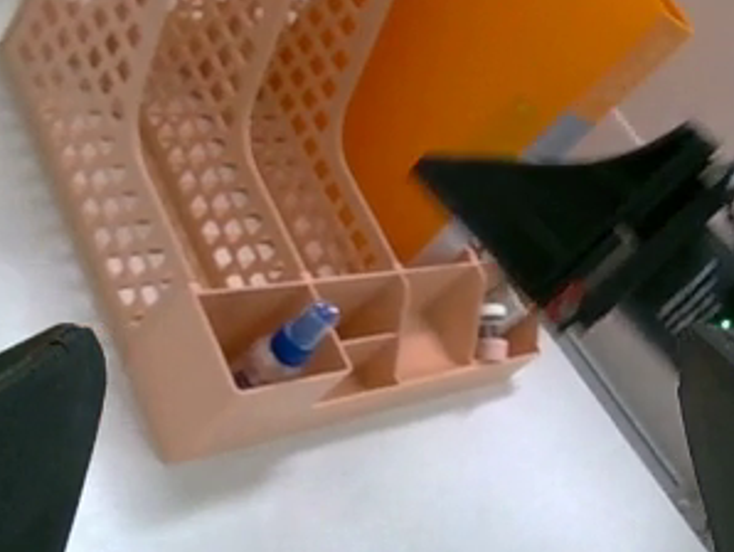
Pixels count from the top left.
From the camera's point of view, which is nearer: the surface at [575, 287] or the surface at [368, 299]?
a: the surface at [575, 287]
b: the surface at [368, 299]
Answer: a: the surface at [575, 287]
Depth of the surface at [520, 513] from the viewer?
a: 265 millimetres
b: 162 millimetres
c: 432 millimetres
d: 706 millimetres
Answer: d: 706 millimetres
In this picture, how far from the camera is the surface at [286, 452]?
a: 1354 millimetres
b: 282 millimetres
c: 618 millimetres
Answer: c: 618 millimetres
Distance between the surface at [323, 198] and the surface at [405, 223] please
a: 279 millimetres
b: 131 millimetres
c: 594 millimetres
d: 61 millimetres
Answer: d: 61 millimetres
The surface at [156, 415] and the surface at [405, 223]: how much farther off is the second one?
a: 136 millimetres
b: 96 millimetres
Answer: a: 136 millimetres
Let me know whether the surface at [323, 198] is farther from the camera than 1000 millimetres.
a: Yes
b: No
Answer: b: No
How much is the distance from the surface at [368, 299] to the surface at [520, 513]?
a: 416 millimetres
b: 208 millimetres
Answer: b: 208 millimetres
